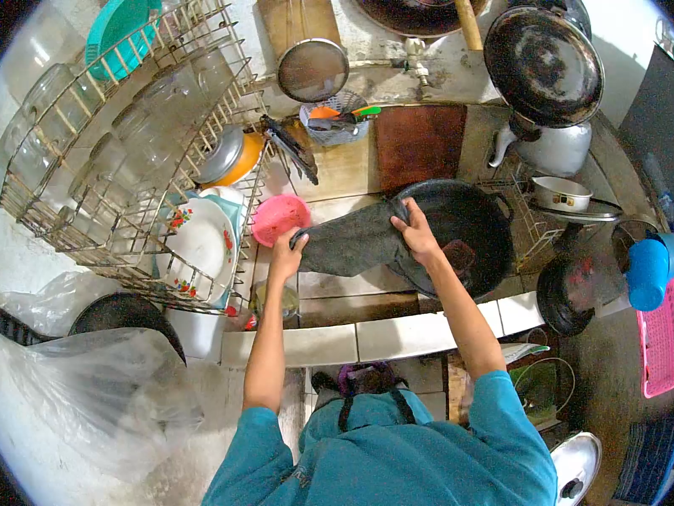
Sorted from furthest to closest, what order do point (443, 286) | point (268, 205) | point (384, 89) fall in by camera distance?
1. point (268, 205)
2. point (384, 89)
3. point (443, 286)

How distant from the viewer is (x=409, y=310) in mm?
806

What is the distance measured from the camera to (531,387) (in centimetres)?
57.4

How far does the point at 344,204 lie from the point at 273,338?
682 mm

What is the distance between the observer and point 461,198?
72.1cm

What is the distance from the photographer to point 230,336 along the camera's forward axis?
27.07 inches

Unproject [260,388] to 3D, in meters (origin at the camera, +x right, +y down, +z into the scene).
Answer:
(-0.130, 0.226, 0.378)

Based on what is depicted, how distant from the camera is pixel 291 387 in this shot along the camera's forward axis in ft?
3.87

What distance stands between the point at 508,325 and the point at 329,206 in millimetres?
772

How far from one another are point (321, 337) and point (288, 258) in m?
0.24

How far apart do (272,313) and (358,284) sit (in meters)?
0.45

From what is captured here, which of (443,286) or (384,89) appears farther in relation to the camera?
(384,89)

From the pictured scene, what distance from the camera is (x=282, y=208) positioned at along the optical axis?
972 millimetres

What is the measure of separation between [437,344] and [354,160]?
0.64 m

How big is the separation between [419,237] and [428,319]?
275mm

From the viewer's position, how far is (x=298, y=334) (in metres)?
0.64

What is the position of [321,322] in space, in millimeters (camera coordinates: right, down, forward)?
(-52, 232, 849)

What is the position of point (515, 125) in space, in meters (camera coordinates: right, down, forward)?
(0.518, -0.379, 0.556)

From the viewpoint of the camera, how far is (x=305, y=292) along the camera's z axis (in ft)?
2.90

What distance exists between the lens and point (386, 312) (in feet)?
2.69

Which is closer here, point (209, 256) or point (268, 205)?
point (209, 256)

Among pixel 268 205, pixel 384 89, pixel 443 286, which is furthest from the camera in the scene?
pixel 268 205
